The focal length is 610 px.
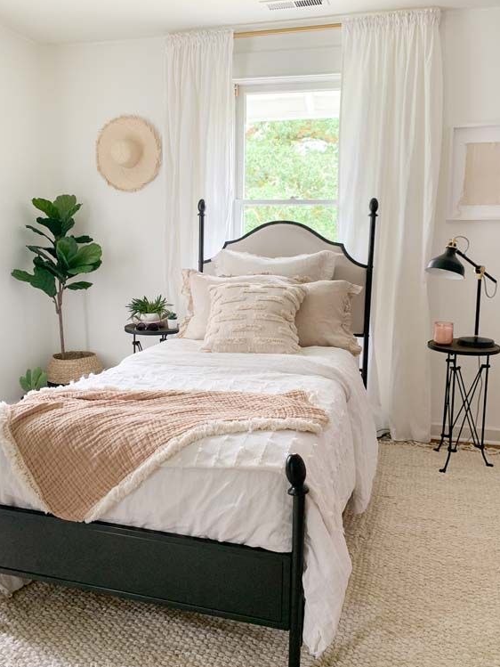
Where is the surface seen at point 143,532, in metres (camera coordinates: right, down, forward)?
(-0.31, 0.58, 1.80)

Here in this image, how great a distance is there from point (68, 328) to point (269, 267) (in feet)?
6.28

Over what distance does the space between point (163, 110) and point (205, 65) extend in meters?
0.44

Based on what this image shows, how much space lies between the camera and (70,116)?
4462 mm

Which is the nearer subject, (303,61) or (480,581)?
(480,581)

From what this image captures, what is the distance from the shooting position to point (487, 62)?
11.9ft

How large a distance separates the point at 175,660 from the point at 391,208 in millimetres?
2836

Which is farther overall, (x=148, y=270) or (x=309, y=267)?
(x=148, y=270)

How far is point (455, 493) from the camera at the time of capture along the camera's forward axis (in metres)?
3.08

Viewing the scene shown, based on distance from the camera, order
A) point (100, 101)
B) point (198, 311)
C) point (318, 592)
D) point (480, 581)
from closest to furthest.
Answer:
point (318, 592), point (480, 581), point (198, 311), point (100, 101)

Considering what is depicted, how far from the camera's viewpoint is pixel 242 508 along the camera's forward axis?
1.71m

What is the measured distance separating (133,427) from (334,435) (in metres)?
0.71

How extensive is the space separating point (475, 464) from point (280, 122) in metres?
2.50

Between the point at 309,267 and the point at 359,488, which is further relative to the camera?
the point at 309,267

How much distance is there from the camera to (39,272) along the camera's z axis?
4163 millimetres

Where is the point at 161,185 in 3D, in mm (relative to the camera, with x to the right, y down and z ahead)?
(-628, -1047, 4306)

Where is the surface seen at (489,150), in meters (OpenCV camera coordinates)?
(1.45, -1.10, 3.68)

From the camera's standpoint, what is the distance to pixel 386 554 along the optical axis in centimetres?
250

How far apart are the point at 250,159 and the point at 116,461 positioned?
9.49ft

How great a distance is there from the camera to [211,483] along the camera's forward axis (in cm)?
174

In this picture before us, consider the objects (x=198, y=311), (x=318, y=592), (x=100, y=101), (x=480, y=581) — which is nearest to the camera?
(x=318, y=592)

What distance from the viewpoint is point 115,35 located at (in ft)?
13.6

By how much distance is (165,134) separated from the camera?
4.20 meters
